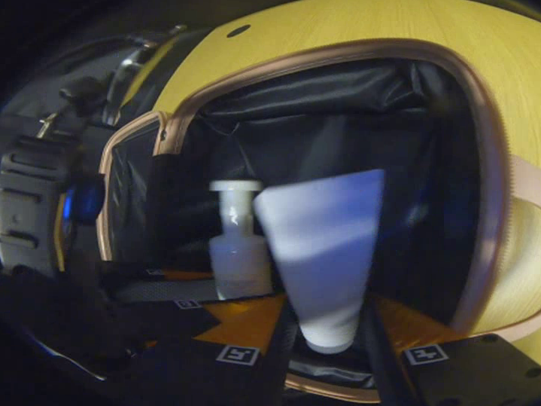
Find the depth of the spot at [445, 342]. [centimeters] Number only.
5.3

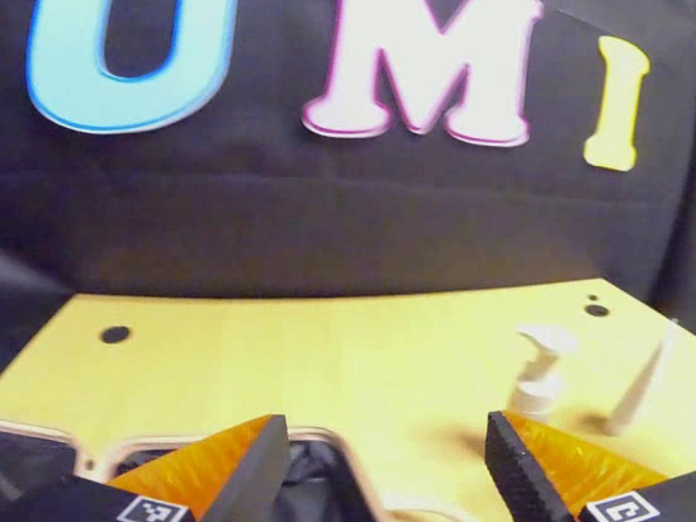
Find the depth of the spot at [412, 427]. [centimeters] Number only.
38.7

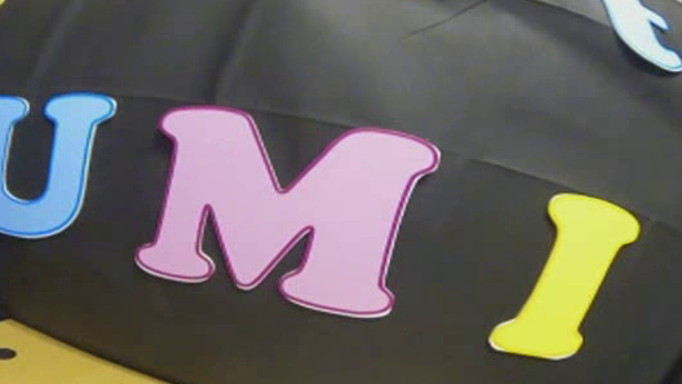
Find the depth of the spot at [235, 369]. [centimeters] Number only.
55.5

